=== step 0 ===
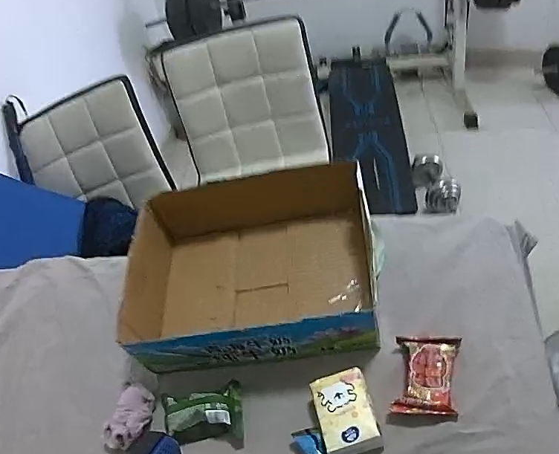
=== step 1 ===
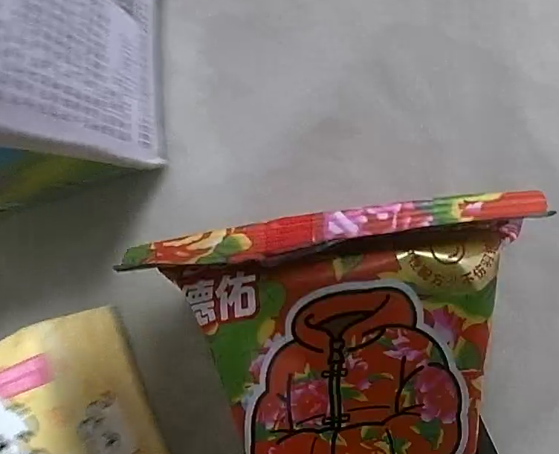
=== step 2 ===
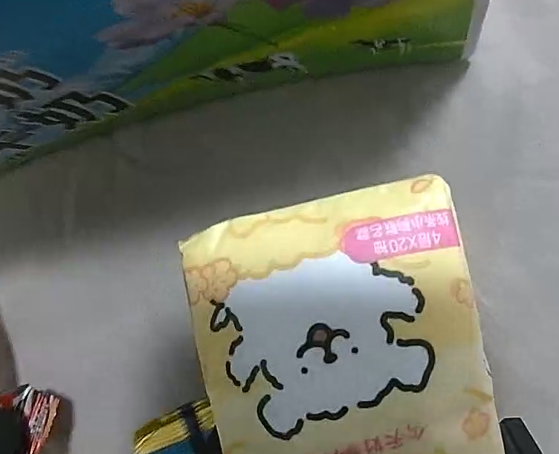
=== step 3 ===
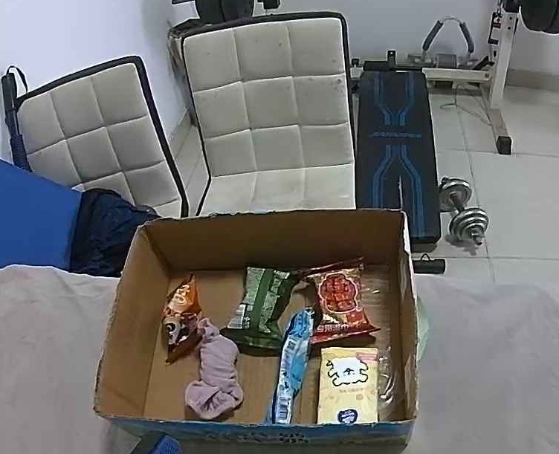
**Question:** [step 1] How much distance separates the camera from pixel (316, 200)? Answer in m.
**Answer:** 0.121 m

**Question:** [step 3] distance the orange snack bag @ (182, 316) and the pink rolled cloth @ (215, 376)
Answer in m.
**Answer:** 0.089 m

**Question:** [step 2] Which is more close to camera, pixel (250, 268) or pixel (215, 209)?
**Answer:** pixel (250, 268)

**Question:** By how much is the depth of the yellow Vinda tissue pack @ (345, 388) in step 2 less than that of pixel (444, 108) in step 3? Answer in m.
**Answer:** 1.936 m

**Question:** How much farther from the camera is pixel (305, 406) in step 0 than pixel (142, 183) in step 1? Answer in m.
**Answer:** 0.406 m

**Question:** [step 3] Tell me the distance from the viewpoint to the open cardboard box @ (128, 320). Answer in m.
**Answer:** 0.523 m

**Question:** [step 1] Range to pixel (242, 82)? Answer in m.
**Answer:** 0.128 m

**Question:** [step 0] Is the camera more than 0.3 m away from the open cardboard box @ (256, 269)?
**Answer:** yep

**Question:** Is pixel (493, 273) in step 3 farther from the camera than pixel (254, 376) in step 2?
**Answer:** yep

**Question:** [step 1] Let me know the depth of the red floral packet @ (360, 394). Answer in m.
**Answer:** 0.082 m

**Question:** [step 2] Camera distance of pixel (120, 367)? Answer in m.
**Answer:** 0.158 m

